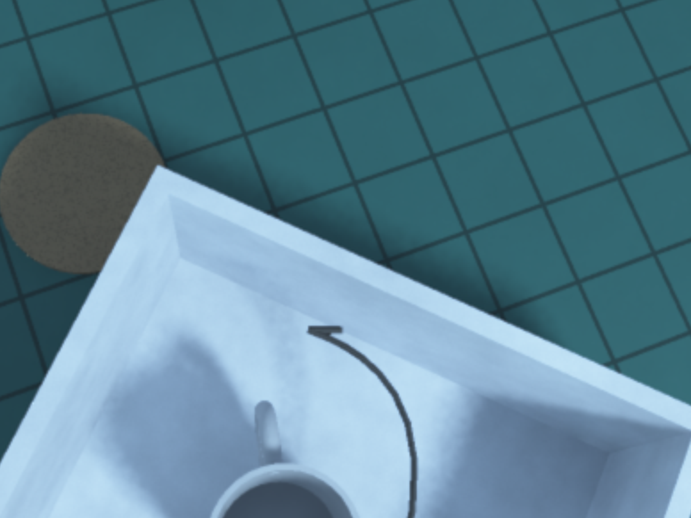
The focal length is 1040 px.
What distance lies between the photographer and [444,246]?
639mm

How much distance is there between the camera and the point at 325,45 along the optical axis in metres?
0.668

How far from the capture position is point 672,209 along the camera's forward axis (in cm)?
66.1

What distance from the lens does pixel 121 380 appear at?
0.594 metres

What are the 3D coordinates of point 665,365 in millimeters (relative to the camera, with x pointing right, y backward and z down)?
(193, -632, 65)

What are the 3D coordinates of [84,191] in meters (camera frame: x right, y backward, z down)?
(-0.157, -0.621, -0.041)

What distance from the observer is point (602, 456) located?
0.610 metres

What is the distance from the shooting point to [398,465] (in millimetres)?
597

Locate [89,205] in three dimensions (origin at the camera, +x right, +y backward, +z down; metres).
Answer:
(-0.153, -0.619, -0.032)

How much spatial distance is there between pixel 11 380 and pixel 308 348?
173mm

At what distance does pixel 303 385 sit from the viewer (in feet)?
1.981

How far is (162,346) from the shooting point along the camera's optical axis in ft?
1.974

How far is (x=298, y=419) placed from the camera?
598 millimetres
